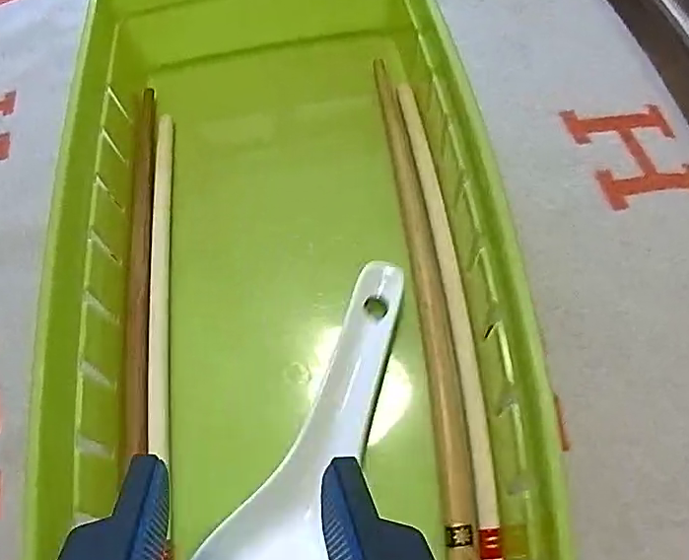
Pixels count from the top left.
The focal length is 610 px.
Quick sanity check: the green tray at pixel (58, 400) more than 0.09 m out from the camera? yes
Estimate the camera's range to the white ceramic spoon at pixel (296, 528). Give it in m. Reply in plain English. The white ceramic spoon at pixel (296, 528) sits 0.141 m from the camera.
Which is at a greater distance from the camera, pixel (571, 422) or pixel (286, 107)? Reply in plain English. Of pixel (571, 422) and pixel (286, 107), the camera is farther from pixel (286, 107).
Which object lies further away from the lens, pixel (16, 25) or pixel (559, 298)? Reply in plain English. For pixel (16, 25) versus pixel (559, 298), the deeper object is pixel (16, 25).
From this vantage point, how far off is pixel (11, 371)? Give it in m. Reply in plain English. The depth of pixel (11, 371) is 0.181 m.
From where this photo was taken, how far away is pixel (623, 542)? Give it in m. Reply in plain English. The depth at pixel (623, 542) is 0.145 m.
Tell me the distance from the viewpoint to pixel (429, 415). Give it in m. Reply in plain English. Pixel (429, 415) lies at roughly 0.164 m from the camera.
